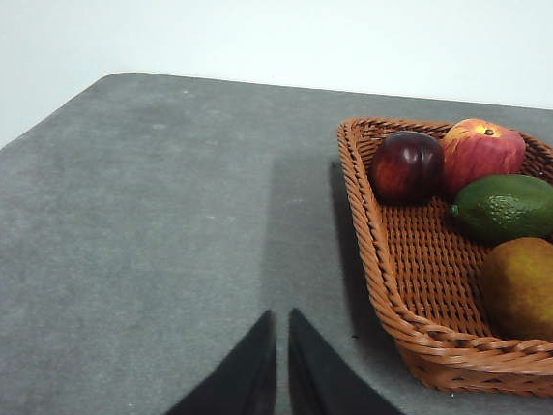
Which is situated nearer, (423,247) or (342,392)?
(342,392)

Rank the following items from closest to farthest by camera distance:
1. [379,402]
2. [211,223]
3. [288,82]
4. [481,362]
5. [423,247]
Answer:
[379,402] < [481,362] < [423,247] < [211,223] < [288,82]

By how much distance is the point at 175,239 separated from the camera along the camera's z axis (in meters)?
0.34

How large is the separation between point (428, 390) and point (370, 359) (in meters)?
0.04

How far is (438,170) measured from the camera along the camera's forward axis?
1.229 ft

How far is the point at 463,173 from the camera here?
37.1 centimetres

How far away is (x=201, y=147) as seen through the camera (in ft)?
1.60

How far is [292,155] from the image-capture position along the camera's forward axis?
1.615ft

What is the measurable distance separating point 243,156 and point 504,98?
0.49 metres

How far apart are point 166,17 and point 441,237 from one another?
524 mm

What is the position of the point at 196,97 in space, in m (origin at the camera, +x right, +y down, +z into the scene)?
(-0.114, -0.158, 0.636)

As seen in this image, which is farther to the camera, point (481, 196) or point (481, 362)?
point (481, 196)

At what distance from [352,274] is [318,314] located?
52mm

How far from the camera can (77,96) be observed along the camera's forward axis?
60.2 cm

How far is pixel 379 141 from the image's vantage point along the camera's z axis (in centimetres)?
42.8

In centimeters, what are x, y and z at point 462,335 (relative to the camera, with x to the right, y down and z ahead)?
(8.3, 5.7, 19.5)

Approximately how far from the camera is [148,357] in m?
0.25

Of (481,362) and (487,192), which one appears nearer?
(481,362)

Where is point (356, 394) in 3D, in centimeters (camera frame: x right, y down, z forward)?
(1.4, 3.4, 7.9)

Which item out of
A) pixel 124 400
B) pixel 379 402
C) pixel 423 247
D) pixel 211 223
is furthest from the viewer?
pixel 211 223

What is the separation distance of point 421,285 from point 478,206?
0.08 meters

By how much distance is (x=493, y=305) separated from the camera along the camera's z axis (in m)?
0.27

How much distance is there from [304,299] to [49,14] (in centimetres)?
61.2
